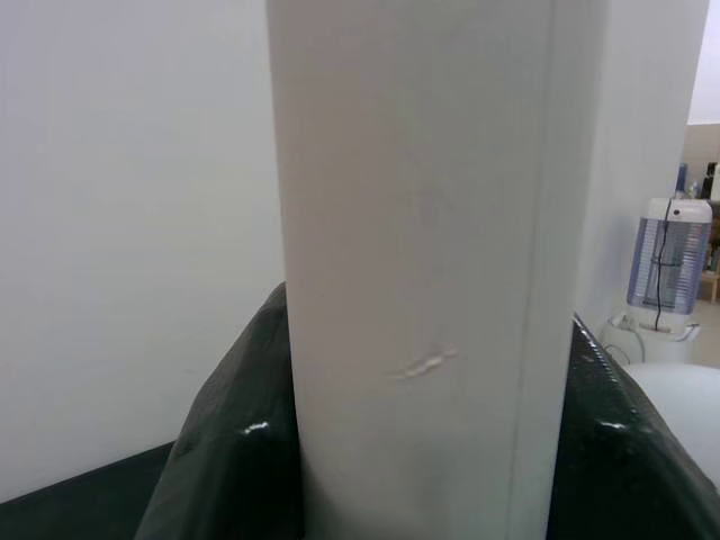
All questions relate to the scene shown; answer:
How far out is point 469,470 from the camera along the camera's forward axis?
5.8cm

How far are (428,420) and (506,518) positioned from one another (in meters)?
0.018

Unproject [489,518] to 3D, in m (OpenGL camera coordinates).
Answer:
(0.017, -0.032, -0.060)

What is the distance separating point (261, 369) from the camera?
6.3 cm

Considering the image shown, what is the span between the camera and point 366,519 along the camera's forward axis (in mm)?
60

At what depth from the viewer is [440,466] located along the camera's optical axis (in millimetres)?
58

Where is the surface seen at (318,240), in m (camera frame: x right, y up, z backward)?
(-0.005, 0.004, -0.057)

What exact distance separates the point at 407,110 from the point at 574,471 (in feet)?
0.167

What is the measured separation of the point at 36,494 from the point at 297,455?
56.2cm

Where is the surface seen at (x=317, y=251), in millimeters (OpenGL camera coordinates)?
(-5, 2, -57)

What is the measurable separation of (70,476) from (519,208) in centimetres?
59.6

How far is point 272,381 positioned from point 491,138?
42mm

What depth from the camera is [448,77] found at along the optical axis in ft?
0.187

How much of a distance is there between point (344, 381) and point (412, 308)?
0.041 ft

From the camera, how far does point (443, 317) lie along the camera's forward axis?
0.055 meters

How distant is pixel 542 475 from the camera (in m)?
0.060

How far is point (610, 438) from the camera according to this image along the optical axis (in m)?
0.056

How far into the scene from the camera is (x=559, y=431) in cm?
6.0
